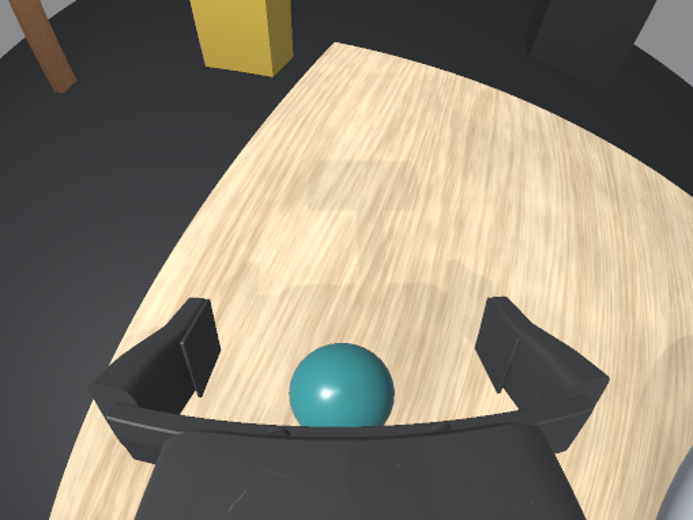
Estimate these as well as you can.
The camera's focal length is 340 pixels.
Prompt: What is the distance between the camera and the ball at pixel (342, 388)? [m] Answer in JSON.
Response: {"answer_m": 0.113}

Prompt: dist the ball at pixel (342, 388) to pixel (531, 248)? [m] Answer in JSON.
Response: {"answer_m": 0.152}

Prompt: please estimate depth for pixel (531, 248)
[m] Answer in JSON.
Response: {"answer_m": 0.193}

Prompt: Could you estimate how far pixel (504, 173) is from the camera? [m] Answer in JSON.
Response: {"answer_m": 0.220}

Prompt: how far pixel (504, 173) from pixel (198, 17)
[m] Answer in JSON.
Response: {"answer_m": 1.556}

